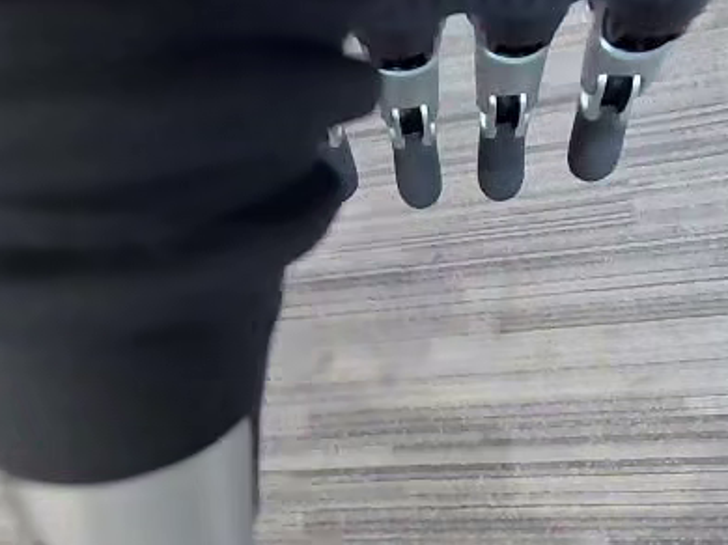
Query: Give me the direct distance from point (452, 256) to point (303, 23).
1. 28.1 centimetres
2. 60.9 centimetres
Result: 2
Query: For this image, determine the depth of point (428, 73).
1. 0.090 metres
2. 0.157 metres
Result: 2
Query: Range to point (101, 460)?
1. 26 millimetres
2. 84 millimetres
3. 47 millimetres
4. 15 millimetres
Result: 2
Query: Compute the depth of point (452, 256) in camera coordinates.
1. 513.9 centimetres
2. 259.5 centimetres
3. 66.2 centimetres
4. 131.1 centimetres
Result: 3
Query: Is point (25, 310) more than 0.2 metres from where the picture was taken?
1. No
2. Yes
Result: 1
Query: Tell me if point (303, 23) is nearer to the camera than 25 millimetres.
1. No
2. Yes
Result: 1
